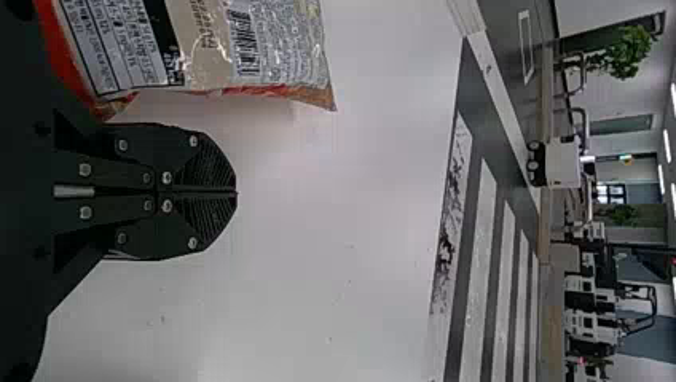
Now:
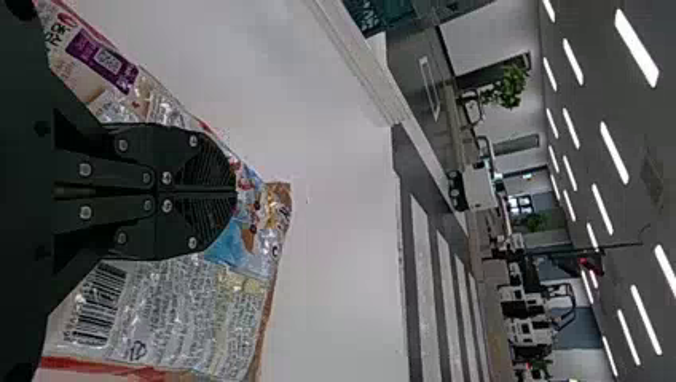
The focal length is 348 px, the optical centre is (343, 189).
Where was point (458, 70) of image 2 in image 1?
[563, 29]
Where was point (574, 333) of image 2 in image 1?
[648, 341]
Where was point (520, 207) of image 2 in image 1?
[609, 196]
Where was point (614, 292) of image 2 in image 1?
out of view
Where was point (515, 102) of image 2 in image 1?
[630, 72]
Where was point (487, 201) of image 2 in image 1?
[569, 179]
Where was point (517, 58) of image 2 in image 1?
[646, 18]
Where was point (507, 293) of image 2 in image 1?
[575, 283]
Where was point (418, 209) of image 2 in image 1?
[487, 174]
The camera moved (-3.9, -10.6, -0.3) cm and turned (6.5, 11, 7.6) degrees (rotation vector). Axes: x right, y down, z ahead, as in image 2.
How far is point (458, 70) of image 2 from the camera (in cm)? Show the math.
Match in image 1: (563, 29)
Lens distortion: small
Corrected for the turn = (563, 29) rotated by (-6.5, -11, -7.6) degrees = (455, 66)
Disparity in y = 66 − 70 = -4 px, too small to triangulate
Depth ≈ 1019.5 cm
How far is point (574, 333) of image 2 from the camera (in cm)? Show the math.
Match in image 1: (648, 341)
Lens distortion: small
Corrected for the turn = (648, 341) rotated by (-6.5, -11, -7.6) degrees = (574, 331)
Disparity in y = 331 − 333 = -2 px, too small to triangulate
Depth ≈ 1180.0 cm
